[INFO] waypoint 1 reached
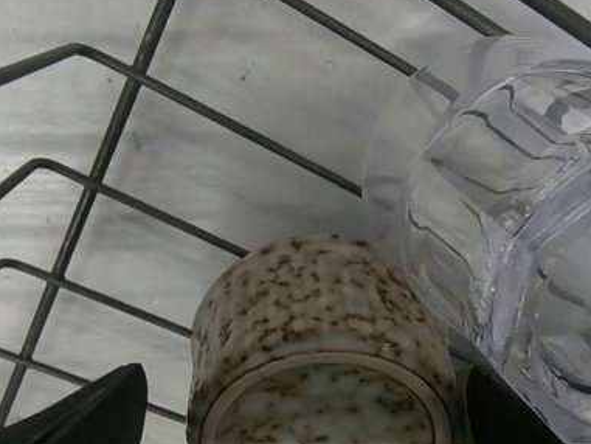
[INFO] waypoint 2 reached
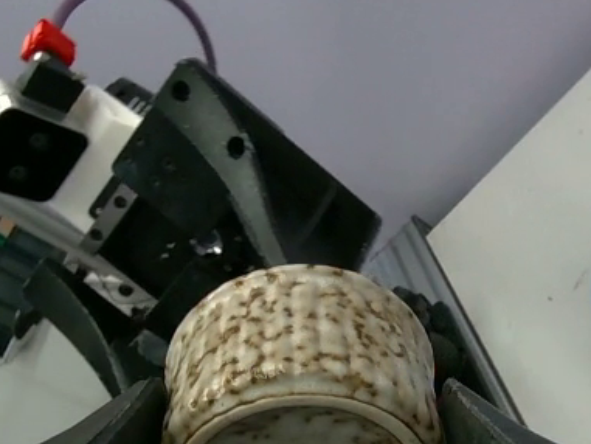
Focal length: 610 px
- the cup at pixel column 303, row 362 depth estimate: 11.8 centimeters
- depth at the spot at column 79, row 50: 75.1 centimeters
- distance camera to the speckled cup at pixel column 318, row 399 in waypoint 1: 13.0 centimeters
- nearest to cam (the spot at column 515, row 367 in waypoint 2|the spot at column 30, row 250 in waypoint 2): The spot at column 515, row 367 in waypoint 2
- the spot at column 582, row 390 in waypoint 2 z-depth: 52.4 centimeters
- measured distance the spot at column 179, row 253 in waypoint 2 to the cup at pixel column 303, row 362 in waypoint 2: 16.7 centimeters
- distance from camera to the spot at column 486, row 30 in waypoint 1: 15.3 centimeters
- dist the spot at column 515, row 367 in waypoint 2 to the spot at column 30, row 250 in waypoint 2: 285.5 centimeters
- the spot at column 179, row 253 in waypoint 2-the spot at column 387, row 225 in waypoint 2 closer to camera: The spot at column 179, row 253 in waypoint 2
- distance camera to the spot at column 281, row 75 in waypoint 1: 16.2 centimeters
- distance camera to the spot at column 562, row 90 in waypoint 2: 82.9 centimeters
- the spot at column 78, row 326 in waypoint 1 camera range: 19.5 centimeters
